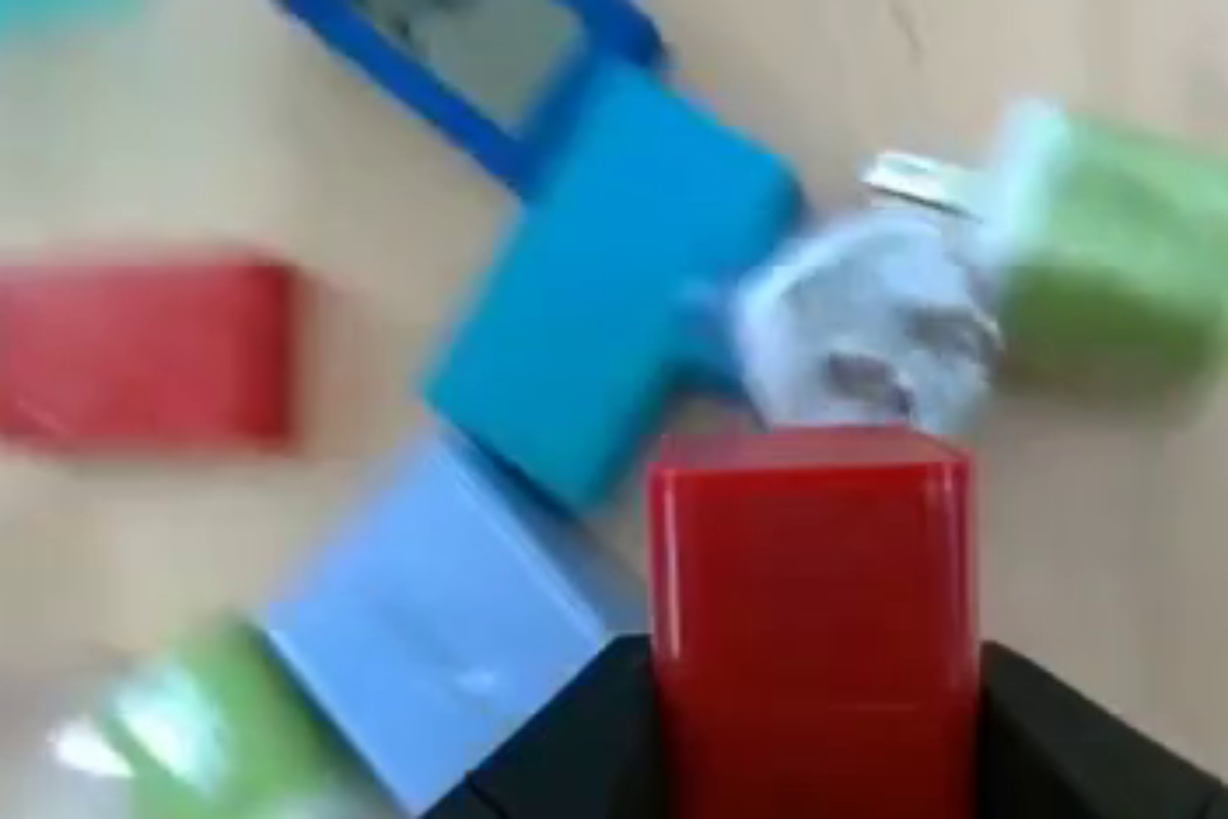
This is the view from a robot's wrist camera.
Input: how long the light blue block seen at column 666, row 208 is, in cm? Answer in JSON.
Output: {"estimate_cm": 6.1}
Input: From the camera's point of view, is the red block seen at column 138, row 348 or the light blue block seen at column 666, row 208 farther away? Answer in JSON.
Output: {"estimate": "red block"}
